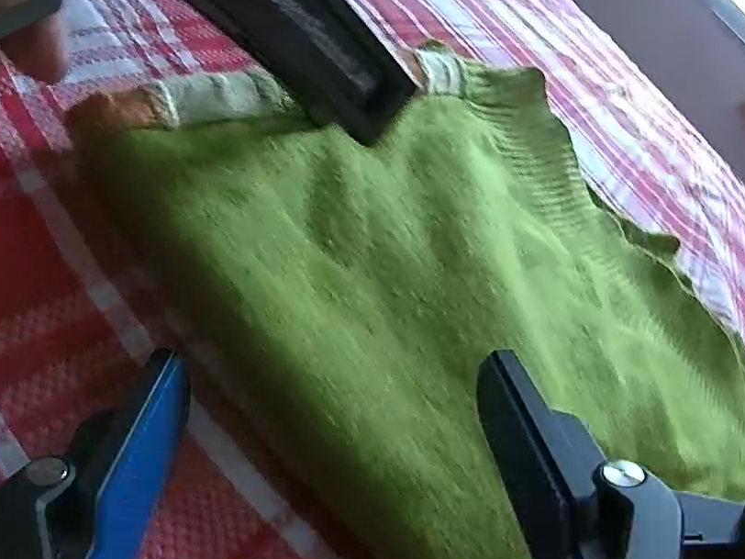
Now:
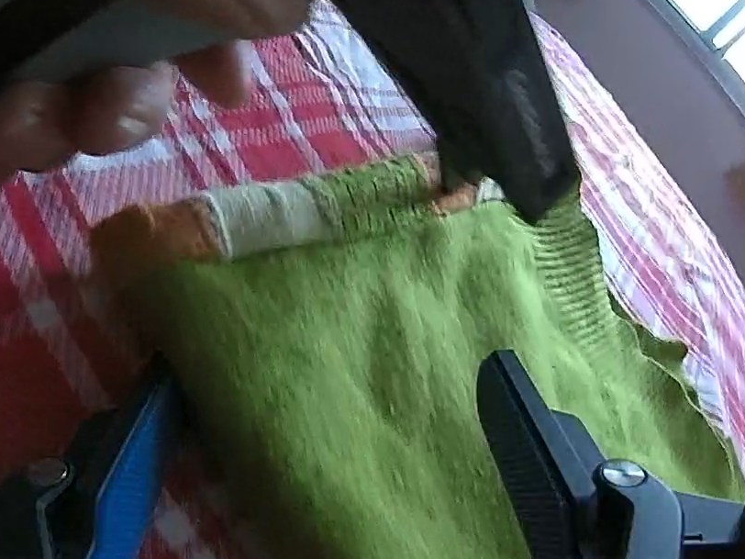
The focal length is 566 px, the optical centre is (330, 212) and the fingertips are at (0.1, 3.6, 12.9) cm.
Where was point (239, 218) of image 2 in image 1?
[183, 96]
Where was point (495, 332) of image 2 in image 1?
[443, 193]
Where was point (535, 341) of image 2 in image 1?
[491, 216]
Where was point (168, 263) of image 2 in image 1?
[123, 130]
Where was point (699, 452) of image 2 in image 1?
[697, 337]
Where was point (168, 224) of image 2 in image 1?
[124, 103]
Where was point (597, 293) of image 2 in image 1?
[573, 184]
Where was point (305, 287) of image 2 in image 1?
[245, 146]
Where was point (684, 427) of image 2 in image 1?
[678, 310]
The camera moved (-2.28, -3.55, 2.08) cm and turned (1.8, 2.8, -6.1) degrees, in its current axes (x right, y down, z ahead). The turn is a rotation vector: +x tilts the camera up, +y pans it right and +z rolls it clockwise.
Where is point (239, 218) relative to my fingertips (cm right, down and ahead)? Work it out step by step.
In image 1: (183, 96)
Lens distortion: small
Corrected for the turn = (183, 96) rotated by (-1.8, -2.8, 6.1) degrees = (167, 96)
Parallax in y = 96 − 218 = -122 px
Pixels from centre = 96 − 212 = -116 px
Depth = (focal length × move down − pixels from centre × move ahead) / parallax = (566 × (-3.55) − (-116) × 2.08) / (-122) = (-2009.3 − (-241.28)) / (-122) = -1768.02 / (-122) = 14.5 cm
Right of the camera = (x − centre x) × depth / focal length = (239 − 330) × 14.5 / 566 = -2.3 cm
Down from the camera = (y − centre y) × depth / focal length = (218 − 212) × 14.5 / 566 = 0.2 cm
From the fingertips = (right, down, depth) − fingertips = (-2.3, 0.2, 14.5) − (0.1, 3.6, 12.9) = (-2.4, -3.4, 1.6) cm
Between the fingers? no
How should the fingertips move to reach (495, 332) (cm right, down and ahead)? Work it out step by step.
In image 1: (443, 193)
Lens distortion: small
Corrected for the turn = (443, 193) rotated by (-1.8, -2.8, 6.1) degrees = (415, 221)
Parallax in y = 221 − 332 = -111 px
Pixels from centre = 221 − 212 = 9 px
Depth = (focal length × move down − pixels from centre × move ahead) / parallax = (566 × (-3.55) − 9 × 2.08) / (-111) = (-2009.3 − 18.72) / (-111) = -2028.02 / (-111) = 18.3 cm
Right of the camera ≈ 5.6 cm
Down from the camera ≈ 4.1 cm
From the fingertips = (right, down, depth) − fingertips = (5.6, 4.1, 18.3) − (0.1, 3.6, 12.9) = (5.5, 0.5, 5.4) cm
Between the fingers? no
